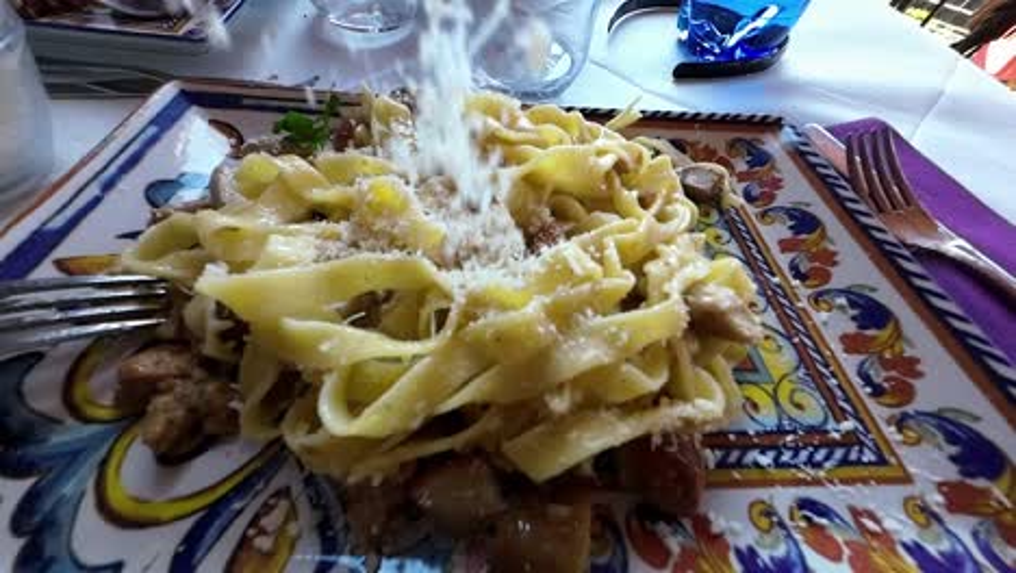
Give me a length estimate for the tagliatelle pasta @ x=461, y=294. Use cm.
18.0 centimetres.
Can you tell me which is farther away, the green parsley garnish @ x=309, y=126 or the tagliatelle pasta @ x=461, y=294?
The green parsley garnish.
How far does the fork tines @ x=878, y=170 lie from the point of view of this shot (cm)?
40.8 centimetres.
